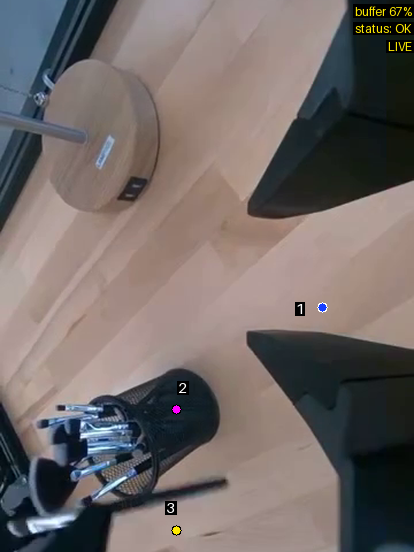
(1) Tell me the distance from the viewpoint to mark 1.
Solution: about 11.5 inches
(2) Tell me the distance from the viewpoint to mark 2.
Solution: about 12.2 inches
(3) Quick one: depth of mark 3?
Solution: about 16.2 inches
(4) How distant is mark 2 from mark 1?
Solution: about 5.8 inches
